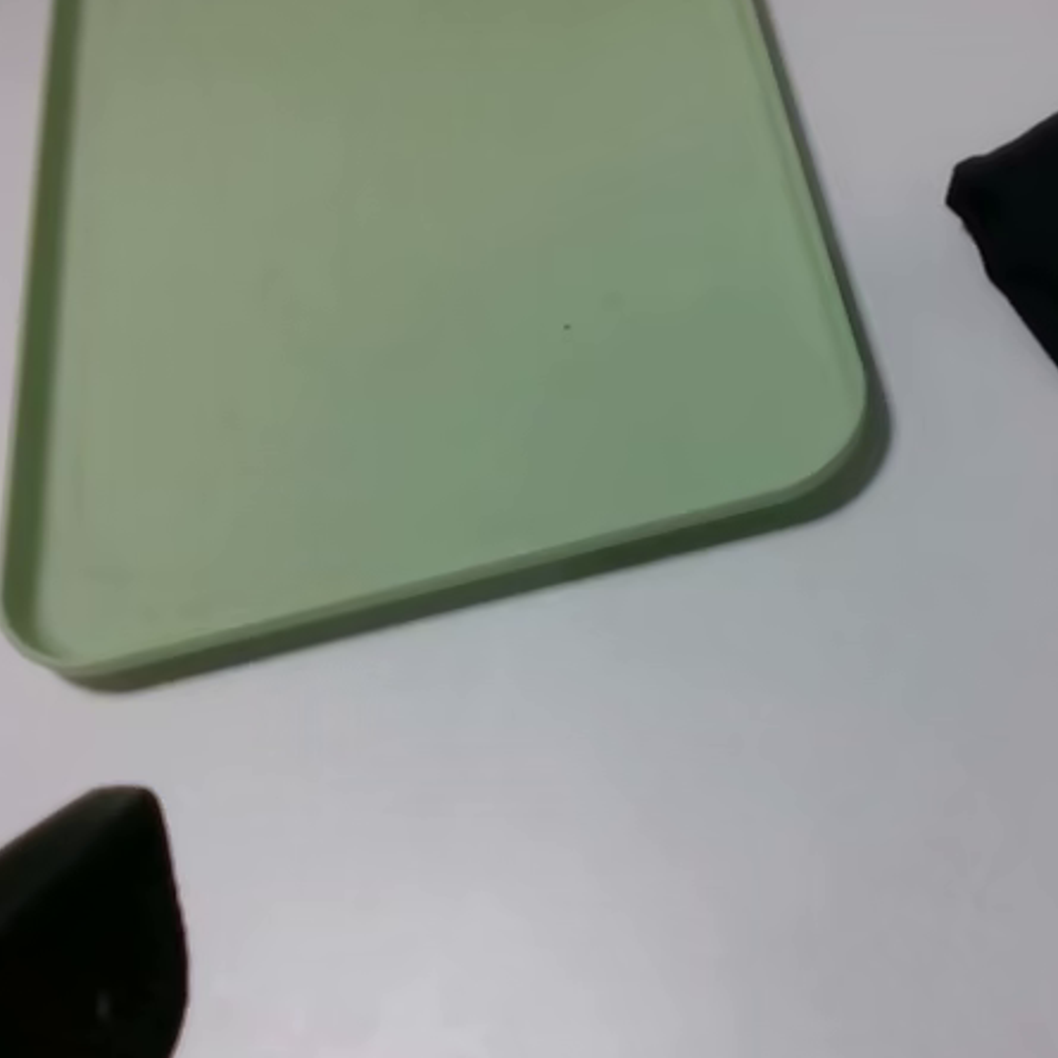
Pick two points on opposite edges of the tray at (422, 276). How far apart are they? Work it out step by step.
Actual size: about 27.7 cm
Edge pixels: (27, 316), (854, 316)
Apparent size = 854 - 27 = 827 px
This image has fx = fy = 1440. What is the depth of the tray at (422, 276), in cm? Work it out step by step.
Distance from the camera = focal length * actual size / apparent size = 1440 * 27.7 / 827 = 48.2 cm
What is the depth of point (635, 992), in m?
0.353
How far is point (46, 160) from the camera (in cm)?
52.4
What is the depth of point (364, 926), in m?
0.373
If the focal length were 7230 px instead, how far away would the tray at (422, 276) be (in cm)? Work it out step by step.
Distance from the camera = focal length * actual size / apparent size = 7230 * 27.7 / 827 = 242.2 cm
